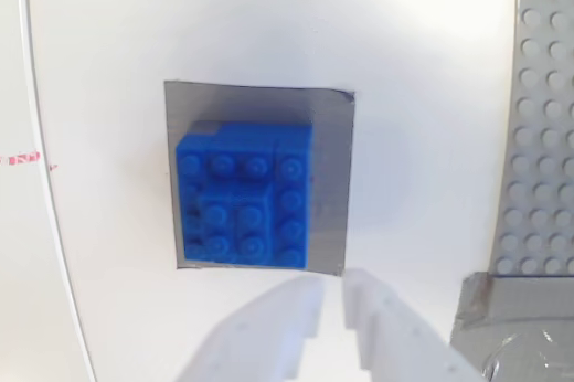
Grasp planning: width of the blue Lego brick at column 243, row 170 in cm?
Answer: Approximately 3 centimetres.
